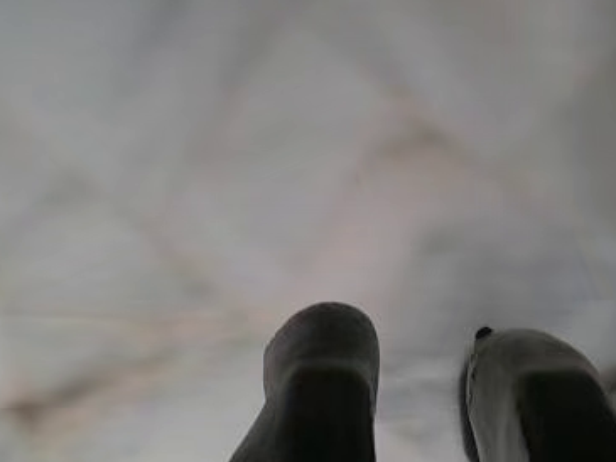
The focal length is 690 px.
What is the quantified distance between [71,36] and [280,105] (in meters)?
0.256

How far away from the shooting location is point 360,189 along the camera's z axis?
0.670 m

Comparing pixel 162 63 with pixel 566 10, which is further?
pixel 162 63

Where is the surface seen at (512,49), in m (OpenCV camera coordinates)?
(0.208, -0.185, 0.694)

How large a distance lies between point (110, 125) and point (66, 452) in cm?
34.8

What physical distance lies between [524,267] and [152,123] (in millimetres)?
417

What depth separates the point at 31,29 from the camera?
31.46 inches

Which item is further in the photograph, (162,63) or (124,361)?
(162,63)

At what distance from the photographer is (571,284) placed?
0.618m

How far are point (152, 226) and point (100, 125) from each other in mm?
134

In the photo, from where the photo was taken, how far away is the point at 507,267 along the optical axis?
0.626 m

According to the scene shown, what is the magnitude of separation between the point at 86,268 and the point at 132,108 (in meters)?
0.180

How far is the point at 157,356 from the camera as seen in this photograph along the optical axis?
27.15 inches

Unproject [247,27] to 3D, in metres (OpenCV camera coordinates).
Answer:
(-0.064, -0.217, 0.754)

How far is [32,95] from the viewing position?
789 millimetres

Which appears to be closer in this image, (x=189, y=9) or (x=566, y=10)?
(x=566, y=10)

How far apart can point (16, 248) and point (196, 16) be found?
319 millimetres

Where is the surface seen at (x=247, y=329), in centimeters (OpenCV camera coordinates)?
(-5.8, 9.6, 66.8)

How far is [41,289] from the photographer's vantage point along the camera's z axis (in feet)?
2.456

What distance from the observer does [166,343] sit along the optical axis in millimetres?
689

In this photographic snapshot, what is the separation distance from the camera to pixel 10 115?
79.0cm
